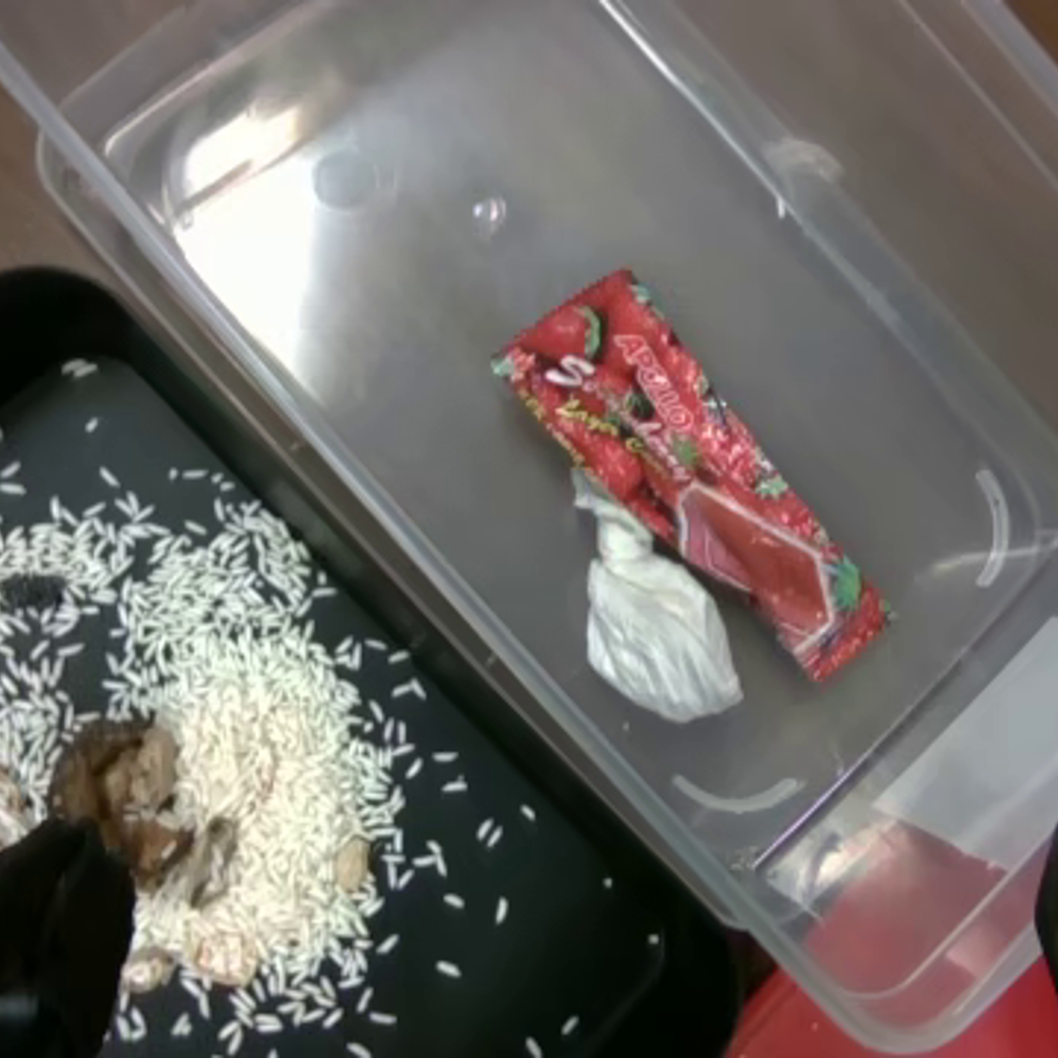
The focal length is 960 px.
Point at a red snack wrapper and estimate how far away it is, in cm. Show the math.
Location: (606, 380)
Edge pixels: (553, 312), (858, 651)
Size in pixels = sqrt((858 - 553)**2 + (651 - 312)**2) = 456 px
Actual size ~ 13.5 cm
Distance from the camera = focal length * actual size / size in pixels = 960 * 13.5 / 456 = 28.4 cm
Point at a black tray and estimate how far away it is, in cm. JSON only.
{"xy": [615, 953], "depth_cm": 28.0}
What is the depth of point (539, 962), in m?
0.275
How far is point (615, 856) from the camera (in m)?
0.280
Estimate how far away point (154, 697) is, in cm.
26.4
